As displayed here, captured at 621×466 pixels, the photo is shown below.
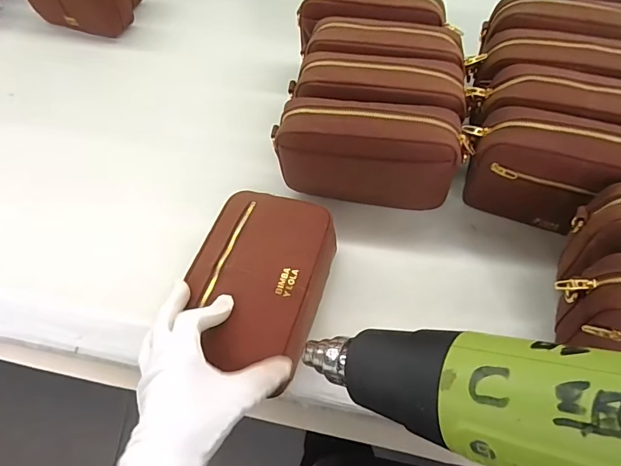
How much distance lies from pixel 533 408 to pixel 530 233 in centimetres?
31.5

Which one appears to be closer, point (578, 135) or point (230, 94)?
point (578, 135)

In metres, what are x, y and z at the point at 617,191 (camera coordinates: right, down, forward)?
(0.267, -0.036, 0.353)

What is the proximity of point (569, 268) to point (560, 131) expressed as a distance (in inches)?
5.08

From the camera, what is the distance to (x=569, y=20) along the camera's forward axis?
1.528 ft

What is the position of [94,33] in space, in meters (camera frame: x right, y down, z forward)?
(-0.362, -0.335, 0.711)

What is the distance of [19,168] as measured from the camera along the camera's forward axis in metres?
0.618

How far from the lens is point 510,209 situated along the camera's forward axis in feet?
1.457

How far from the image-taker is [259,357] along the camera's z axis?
35.9 cm

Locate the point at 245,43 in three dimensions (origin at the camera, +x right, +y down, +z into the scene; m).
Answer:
(-0.115, -0.341, 0.751)

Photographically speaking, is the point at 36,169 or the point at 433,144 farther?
the point at 36,169

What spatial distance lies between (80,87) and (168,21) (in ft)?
0.628

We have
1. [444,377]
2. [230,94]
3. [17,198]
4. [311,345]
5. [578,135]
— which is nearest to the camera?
[444,377]

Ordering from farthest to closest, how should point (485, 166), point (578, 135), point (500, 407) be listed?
point (485, 166)
point (578, 135)
point (500, 407)

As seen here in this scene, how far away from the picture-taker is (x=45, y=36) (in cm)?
72.8

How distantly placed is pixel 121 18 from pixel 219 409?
0.661 meters

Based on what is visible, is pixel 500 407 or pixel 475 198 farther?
pixel 475 198

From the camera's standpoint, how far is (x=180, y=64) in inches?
29.26

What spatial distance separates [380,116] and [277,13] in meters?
0.461

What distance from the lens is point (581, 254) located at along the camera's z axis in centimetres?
37.2

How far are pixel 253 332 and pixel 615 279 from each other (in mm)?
299

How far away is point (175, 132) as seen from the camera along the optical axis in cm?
73.1

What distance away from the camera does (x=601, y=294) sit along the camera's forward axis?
12.51 inches
